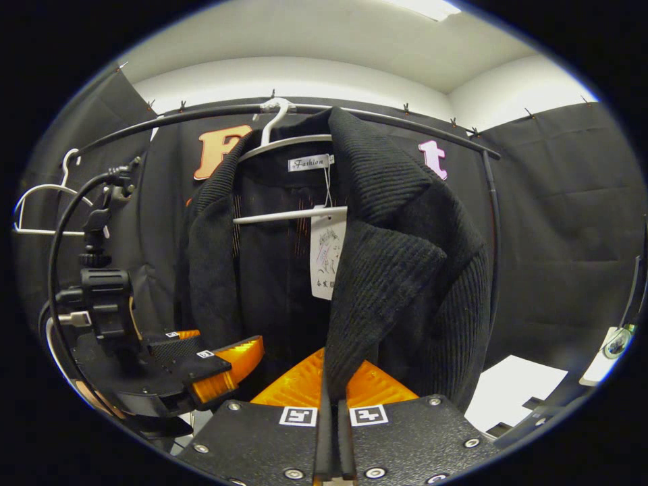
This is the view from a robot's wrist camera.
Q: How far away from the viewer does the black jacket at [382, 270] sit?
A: Maybe 11.2 centimeters.
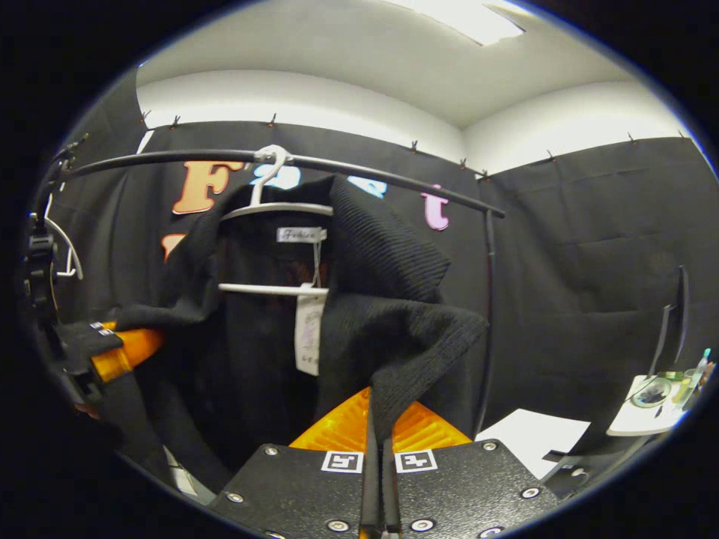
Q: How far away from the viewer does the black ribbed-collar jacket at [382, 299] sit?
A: Maybe 14.5 centimeters.
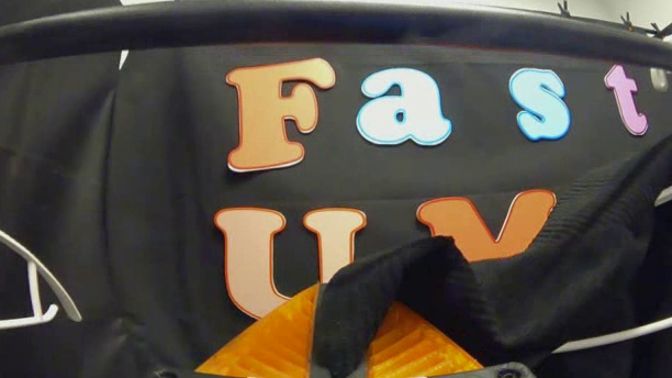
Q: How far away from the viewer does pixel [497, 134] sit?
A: Maybe 75.6 centimeters.
